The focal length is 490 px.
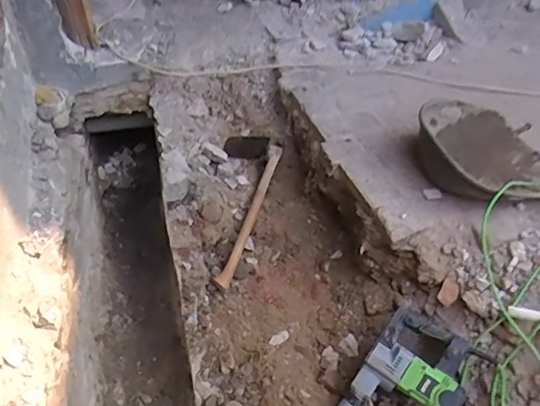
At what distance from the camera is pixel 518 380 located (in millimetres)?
1231

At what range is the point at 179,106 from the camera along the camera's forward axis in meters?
1.92

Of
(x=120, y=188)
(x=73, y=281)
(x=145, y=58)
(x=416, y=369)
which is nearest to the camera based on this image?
(x=416, y=369)

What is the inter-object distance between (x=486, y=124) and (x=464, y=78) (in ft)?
1.50

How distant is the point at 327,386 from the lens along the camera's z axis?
4.467 ft

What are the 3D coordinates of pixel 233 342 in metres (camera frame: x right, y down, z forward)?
(-0.105, 0.399, 1.399)

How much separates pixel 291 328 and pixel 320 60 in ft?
3.73

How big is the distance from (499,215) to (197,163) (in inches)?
38.13

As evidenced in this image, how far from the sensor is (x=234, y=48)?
2.08m

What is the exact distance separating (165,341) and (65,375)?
472 mm

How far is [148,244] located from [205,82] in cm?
70.9

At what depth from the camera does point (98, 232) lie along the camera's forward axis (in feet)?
6.11

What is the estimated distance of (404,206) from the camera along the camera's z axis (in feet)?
4.57

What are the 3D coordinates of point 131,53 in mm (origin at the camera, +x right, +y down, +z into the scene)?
(-555, -596, 1943)

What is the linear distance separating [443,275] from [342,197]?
379mm

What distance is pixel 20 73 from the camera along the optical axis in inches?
63.74

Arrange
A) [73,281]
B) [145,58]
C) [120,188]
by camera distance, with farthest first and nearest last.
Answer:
[120,188] > [145,58] > [73,281]

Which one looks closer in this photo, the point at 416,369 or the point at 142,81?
the point at 416,369

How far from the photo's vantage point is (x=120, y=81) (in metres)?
1.94

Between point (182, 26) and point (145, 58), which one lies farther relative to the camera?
point (182, 26)

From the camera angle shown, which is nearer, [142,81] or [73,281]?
[73,281]

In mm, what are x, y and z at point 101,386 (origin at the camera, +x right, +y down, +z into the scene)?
(-509, 553, 1460)

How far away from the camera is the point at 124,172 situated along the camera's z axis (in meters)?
2.24
